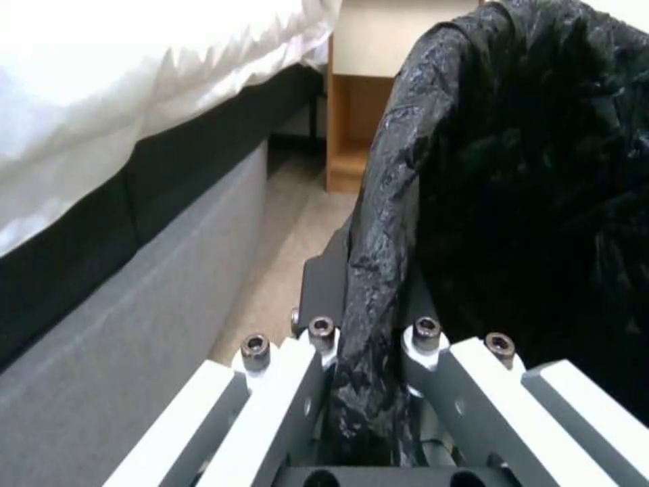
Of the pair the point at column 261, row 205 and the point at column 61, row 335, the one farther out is the point at column 261, row 205.
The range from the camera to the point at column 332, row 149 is 1029 millimetres.
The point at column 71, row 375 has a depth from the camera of 323 millimetres.
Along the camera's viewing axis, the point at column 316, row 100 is 1273 millimetres out.
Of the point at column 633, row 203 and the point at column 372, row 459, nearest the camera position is the point at column 372, row 459.
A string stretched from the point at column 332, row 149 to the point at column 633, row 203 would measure 897 millimetres.
